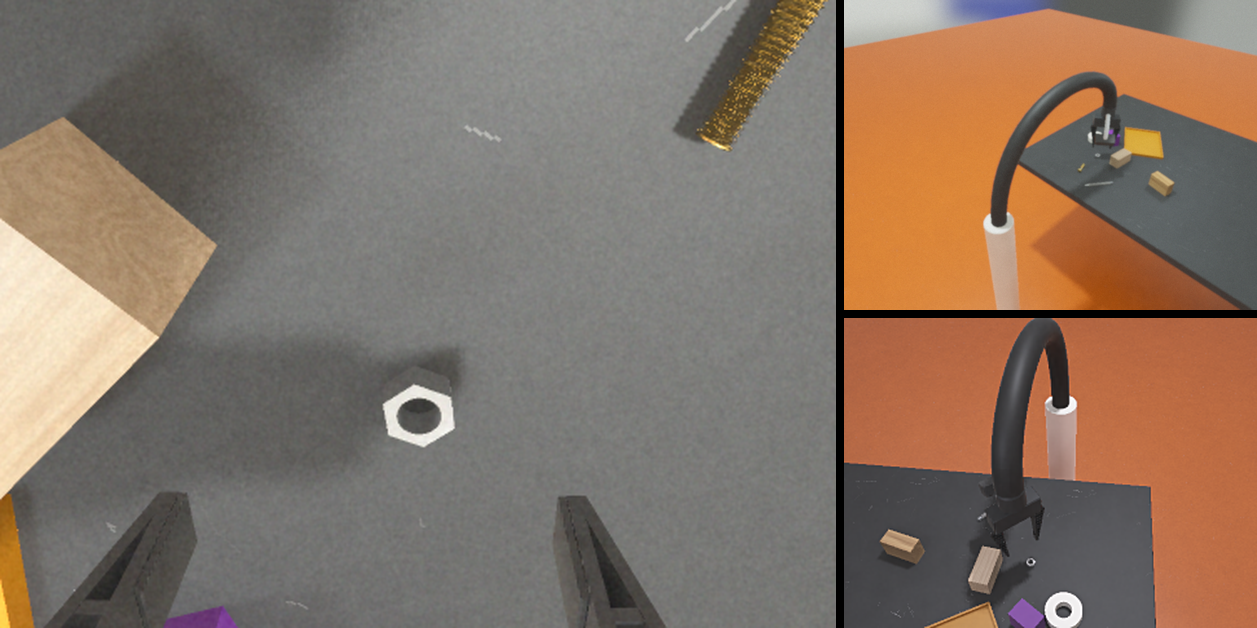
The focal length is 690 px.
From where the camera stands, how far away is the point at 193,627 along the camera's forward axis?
206mm

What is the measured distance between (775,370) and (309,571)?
138mm

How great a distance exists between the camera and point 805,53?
0.443 feet

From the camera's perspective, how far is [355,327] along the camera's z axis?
0.164 m

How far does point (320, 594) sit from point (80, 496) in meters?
0.074

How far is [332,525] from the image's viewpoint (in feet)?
0.637

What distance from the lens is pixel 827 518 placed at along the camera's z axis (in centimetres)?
19.4

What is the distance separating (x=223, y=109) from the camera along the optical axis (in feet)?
0.458

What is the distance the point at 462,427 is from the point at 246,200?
78mm

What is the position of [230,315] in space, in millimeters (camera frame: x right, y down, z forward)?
(-44, 0, 162)

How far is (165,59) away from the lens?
5.31 inches

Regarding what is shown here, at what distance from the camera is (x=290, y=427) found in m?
0.178

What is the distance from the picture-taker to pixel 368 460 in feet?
0.600

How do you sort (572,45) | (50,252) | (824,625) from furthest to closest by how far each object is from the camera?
1. (824,625)
2. (572,45)
3. (50,252)

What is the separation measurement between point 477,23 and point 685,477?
0.421 ft

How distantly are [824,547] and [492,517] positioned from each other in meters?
0.097

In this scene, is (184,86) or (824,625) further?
(824,625)

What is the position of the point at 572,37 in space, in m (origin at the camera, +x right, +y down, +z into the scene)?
(0.030, -0.053, 0.133)

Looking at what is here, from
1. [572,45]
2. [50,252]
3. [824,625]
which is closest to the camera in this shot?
[50,252]

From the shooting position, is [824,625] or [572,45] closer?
[572,45]

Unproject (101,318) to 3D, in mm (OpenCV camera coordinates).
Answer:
(-53, 1, 117)

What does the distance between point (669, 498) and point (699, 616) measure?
0.052 m

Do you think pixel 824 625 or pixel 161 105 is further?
pixel 824 625
